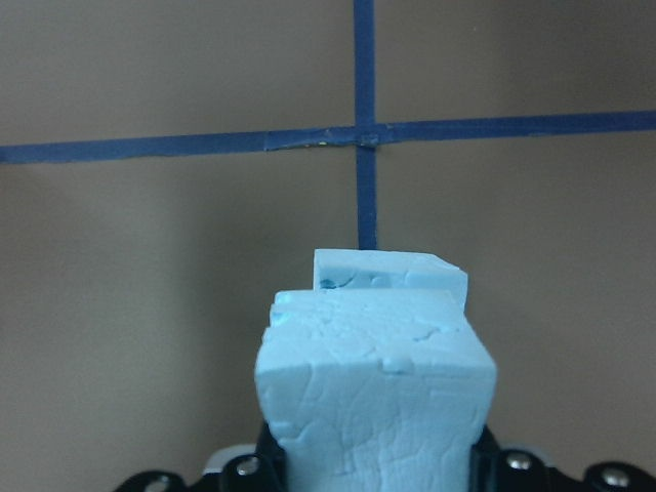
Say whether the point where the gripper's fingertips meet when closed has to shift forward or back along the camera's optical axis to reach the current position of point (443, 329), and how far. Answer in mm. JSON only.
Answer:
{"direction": "back", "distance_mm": 28}

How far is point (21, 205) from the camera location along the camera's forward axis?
0.777 ft

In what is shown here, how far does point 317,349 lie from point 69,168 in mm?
183

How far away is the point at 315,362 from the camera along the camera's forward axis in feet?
0.372

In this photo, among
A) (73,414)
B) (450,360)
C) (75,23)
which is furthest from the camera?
(73,414)

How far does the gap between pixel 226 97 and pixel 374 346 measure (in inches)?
6.40

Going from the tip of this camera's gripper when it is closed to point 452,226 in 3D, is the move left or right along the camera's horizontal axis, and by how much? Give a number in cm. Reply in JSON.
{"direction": "right", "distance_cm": 5.0}

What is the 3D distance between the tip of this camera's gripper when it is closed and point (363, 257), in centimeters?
7.0

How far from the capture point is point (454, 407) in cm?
11.5

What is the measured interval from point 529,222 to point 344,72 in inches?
4.72

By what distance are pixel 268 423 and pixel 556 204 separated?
0.191 m

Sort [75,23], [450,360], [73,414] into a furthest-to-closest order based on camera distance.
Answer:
[73,414] → [75,23] → [450,360]

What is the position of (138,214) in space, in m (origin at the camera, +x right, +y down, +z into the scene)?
(-0.096, -0.017, 0.239)

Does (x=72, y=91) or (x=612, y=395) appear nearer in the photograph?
(x=72, y=91)

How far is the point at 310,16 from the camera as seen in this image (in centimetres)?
23.0

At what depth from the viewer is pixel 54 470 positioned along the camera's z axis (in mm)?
253

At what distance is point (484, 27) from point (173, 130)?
16.0cm

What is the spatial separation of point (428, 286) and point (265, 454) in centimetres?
9.7

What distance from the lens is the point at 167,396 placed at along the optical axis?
0.819 feet

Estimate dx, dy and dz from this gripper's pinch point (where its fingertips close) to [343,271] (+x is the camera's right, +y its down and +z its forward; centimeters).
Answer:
(-0.7, -4.8, 2.4)

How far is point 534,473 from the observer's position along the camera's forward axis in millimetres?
106

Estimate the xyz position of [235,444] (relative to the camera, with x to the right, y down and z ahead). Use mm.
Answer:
(-51, 105, 253)

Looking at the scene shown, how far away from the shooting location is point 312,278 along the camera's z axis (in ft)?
0.801

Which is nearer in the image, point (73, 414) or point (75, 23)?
point (75, 23)

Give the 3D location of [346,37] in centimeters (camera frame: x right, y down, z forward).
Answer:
(0.8, -10.2, 23.1)

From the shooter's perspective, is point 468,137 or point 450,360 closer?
point 450,360

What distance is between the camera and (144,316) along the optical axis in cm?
24.5
